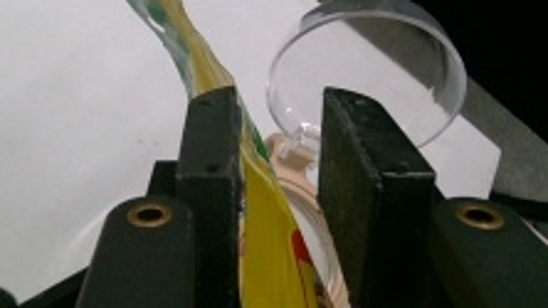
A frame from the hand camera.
Q1. Estimate the camera's range to the surface at (290, 97). [mm] No need to be exact. Return JSON.
A1. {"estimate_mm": 228}

Q2. Which sits closer to the camera, the surface at (346, 198) or the surface at (294, 112), in this frame? Return JSON.
A2. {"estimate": "surface at (346, 198)"}

Q3. Compute the depth of the surface at (396, 75) in camera coordinates. [mm] No need to be exact. Return JSON.
A3. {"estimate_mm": 229}

Q4. Which is closer to where the photo was taken from, the surface at (50, 45) or the surface at (253, 18)? Return JSON.
A4. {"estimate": "surface at (50, 45)"}

Q5. What's the depth to the surface at (50, 200) in mm? No need to be exact. Return JSON.
A5. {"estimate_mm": 287}

Q6. What's the spatial distance between the surface at (253, 18) and the surface at (50, 45) in mm? No need to be exact. Return JSON.
A6. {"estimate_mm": 162}

